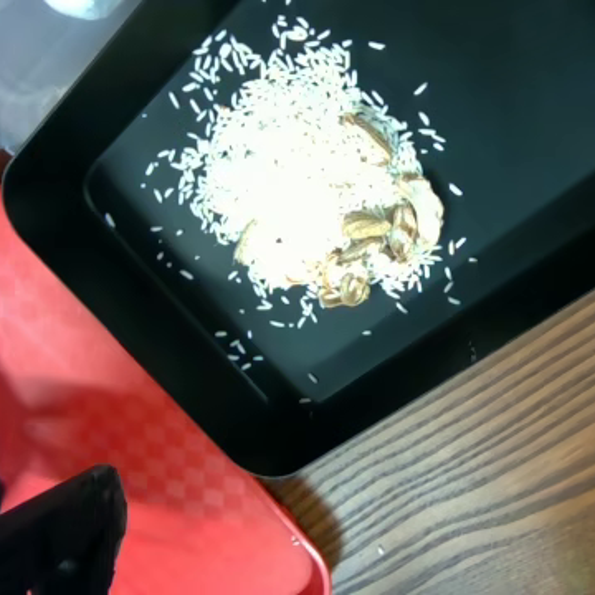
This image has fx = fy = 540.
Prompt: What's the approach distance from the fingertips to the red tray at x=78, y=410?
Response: 0.187 m

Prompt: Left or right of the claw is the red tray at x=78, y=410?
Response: left

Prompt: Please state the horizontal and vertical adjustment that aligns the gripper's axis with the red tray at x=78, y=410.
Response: 0.181 m left and 0.122 m down

